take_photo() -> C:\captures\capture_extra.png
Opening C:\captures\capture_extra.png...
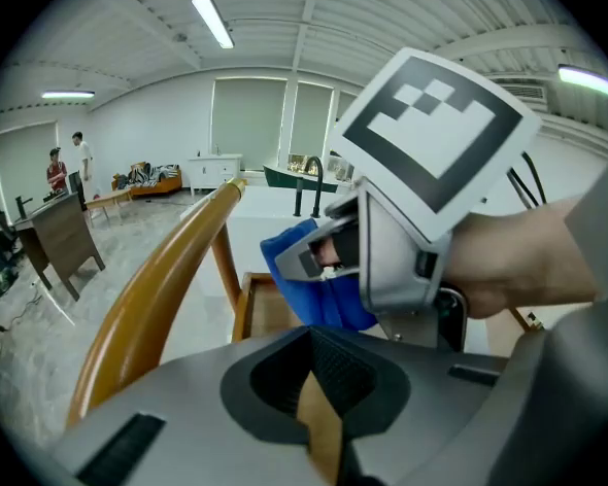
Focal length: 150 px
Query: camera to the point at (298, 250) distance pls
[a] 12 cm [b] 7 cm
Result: a
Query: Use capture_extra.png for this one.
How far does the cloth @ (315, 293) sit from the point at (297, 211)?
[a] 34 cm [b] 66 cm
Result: b
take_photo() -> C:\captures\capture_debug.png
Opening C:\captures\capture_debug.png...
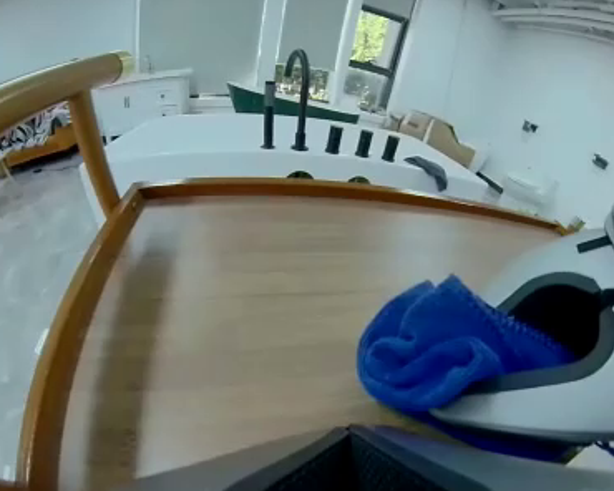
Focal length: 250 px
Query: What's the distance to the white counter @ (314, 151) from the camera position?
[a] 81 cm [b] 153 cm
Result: a
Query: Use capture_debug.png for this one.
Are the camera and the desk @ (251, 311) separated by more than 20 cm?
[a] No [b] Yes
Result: a
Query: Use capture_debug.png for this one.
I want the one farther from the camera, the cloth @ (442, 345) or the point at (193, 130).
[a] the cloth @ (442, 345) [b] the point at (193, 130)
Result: b
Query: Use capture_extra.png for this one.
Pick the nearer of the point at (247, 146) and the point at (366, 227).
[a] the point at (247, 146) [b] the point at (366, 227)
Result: b
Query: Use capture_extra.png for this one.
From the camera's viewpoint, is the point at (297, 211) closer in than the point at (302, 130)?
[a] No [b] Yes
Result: b
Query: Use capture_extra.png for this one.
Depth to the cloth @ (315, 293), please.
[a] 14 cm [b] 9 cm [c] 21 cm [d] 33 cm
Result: a
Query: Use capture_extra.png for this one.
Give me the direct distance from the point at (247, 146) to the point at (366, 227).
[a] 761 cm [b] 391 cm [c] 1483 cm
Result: b
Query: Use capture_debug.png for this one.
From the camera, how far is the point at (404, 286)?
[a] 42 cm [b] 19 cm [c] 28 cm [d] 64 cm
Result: b
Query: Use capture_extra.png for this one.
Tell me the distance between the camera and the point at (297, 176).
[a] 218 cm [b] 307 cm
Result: a
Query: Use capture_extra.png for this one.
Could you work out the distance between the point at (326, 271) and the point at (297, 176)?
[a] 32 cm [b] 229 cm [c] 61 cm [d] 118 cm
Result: b
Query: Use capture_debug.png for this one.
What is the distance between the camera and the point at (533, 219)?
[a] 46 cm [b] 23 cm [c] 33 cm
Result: c
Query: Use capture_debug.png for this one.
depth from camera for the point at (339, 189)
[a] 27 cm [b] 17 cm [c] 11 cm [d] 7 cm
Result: a
